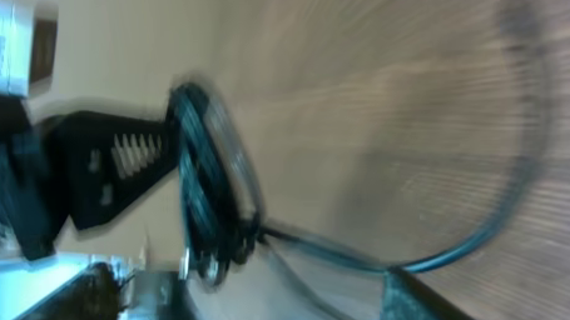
* **the surface at (x=487, y=113) camera distance:** 10.2 inches
* **camera range to the surface at (x=325, y=18):** 18.5 inches
* **camera depth of the surface at (x=97, y=189):** 8.4 inches
* **the surface at (x=1, y=209) depth estimate:** 7.8 inches
* **point-to-point distance the surface at (x=1, y=209)–the surface at (x=97, y=189):** 1.9 inches
